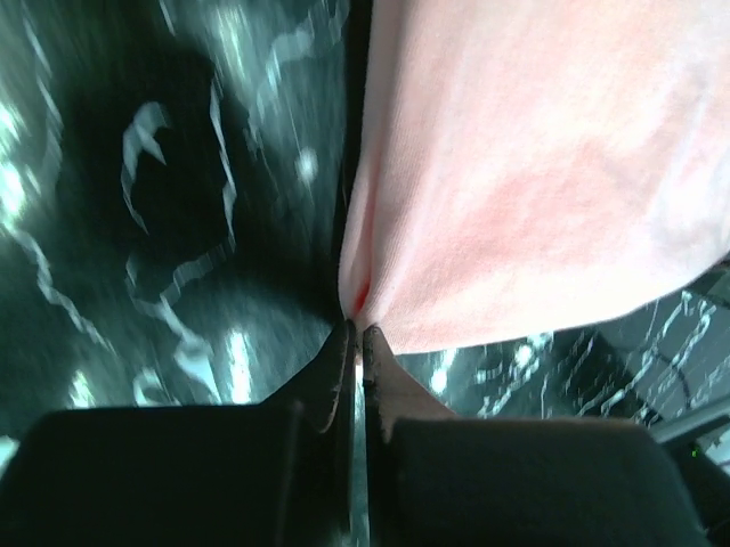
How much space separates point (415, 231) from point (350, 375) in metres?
0.06

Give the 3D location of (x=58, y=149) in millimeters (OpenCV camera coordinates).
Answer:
(-63, -26, 90)

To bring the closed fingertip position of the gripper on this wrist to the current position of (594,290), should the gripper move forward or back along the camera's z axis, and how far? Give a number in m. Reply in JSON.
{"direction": "forward", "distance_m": 0.057}

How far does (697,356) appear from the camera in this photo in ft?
1.16

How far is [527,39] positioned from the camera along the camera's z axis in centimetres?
12.3

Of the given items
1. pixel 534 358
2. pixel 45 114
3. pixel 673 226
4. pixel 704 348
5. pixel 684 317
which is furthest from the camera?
pixel 704 348

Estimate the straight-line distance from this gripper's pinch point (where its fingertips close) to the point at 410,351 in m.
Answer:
0.03

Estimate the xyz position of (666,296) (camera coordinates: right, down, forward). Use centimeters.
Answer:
(17.8, 1.1, 26.2)

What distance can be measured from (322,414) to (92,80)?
7.8 centimetres

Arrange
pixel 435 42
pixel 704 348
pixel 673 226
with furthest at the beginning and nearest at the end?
pixel 704 348 → pixel 673 226 → pixel 435 42

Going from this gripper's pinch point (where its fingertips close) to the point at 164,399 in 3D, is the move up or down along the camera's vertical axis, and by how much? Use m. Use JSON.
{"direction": "down", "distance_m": 0.019}

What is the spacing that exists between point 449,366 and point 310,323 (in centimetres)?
8.0

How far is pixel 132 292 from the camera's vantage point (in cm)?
11.5

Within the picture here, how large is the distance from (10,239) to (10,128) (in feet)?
0.08

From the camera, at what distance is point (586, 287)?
201 mm

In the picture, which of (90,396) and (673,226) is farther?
(673,226)

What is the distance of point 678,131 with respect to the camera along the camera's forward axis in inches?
6.72

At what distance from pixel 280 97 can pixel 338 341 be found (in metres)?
0.06

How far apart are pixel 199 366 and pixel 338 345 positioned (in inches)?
1.96

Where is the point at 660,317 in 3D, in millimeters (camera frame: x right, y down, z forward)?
(184, 25, 276)

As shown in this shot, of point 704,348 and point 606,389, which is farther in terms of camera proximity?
point 704,348

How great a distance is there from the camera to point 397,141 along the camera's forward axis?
121 mm

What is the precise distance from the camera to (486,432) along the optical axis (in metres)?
0.03

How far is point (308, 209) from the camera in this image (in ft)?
0.41

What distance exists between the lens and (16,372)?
0.371 ft

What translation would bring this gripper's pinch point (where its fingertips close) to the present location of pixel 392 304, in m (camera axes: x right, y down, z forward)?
(0.011, -0.010, 0.004)

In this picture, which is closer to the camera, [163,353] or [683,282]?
[163,353]
